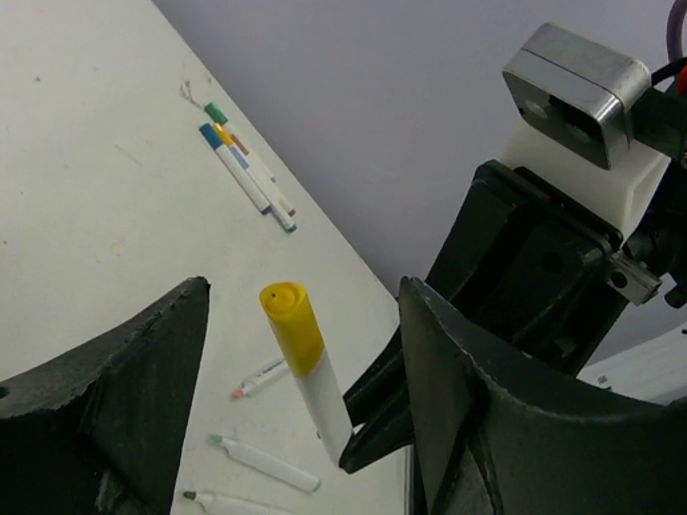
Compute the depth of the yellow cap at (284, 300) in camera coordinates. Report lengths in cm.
13.5 centimeters
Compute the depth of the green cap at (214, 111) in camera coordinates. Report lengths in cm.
61.6 centimeters
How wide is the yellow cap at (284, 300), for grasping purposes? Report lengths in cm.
1.1 centimeters
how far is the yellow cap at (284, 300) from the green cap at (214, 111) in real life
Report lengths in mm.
517 millimeters
